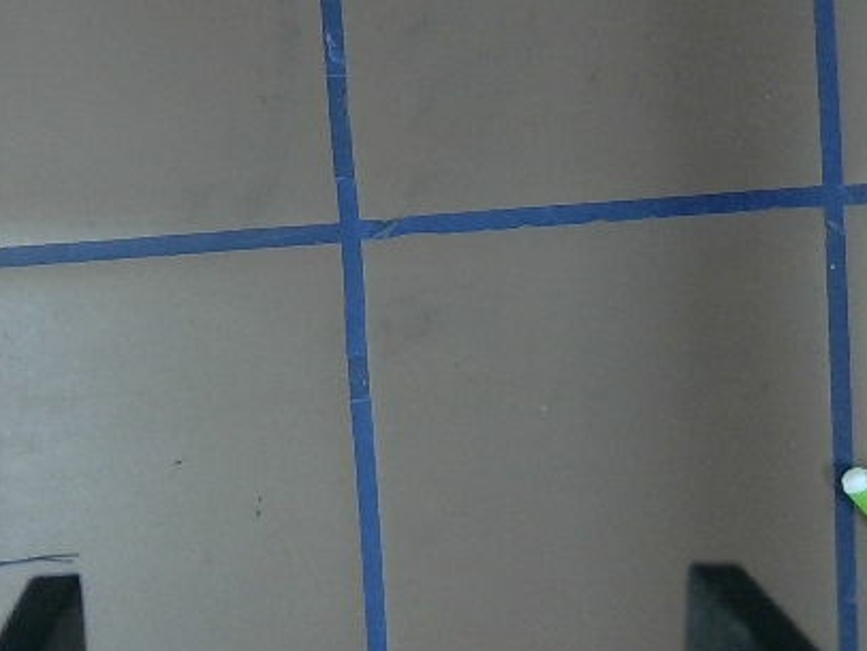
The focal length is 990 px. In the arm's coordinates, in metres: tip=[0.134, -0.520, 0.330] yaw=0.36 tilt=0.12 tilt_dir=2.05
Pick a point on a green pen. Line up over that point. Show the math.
Green pen: at (863, 485)
Spot straight below the gripper: (342, 353)
Gap right in the image ≈ 0.252 m
Gap up in the image ≈ -0.068 m
Image right, in the arm's axes = (cos(yaw), sin(yaw)) = (cos(0.36), sin(0.36)) = (0.936, 0.352)
Image up, in the arm's axes = (-sin(yaw), cos(yaw)) = (-0.352, 0.936)
Move = gap right * image right + gap up * image up = 0.252 * (0.936, 0.352) + (-0.068) * (-0.352, 0.936) = (0.260, 0.025) m
Target = tip + move = (0.134, -0.520) + (0.260, 0.025) = (0.394, -0.495) m
Distance to move = sqrt(0.260^2 + 0.025^2) = 0.261 m
Lined up already (within 0.02 m)? 0.261 >= 0.02, so no
